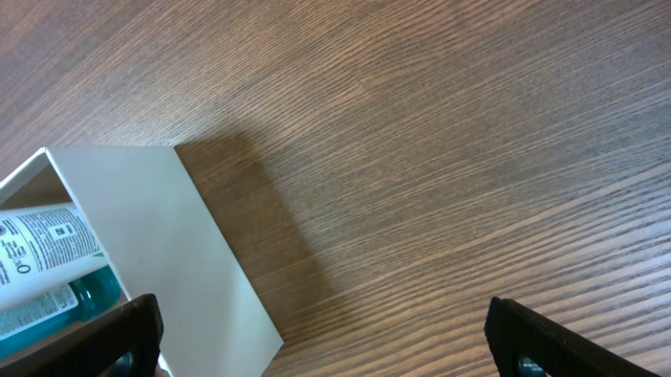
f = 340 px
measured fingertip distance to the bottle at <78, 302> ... 11 in.
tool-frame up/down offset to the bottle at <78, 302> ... Down 5 in.
